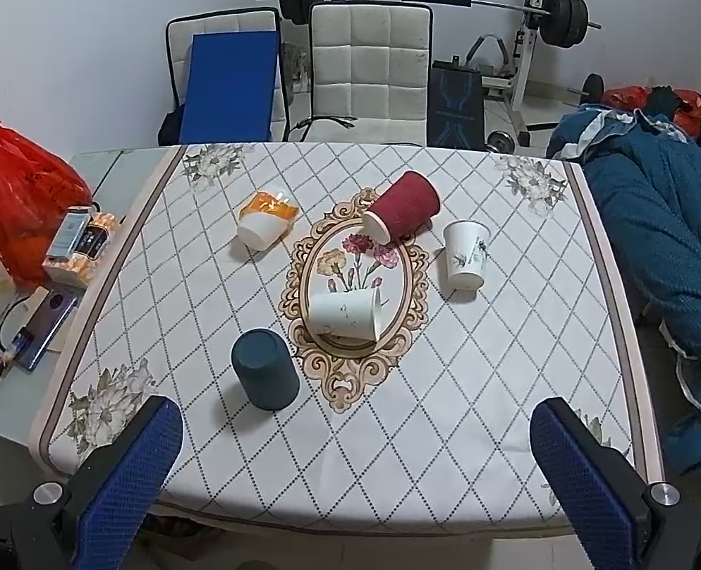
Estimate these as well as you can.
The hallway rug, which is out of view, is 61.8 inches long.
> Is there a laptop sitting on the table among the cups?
No, there isn't.
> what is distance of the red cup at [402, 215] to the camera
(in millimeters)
648 mm
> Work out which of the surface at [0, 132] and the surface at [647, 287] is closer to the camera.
the surface at [0, 132]
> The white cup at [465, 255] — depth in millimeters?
599 mm
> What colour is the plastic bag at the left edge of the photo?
Red
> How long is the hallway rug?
61.8 inches
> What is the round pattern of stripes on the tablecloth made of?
It's a diamond lattice, not round stripes.
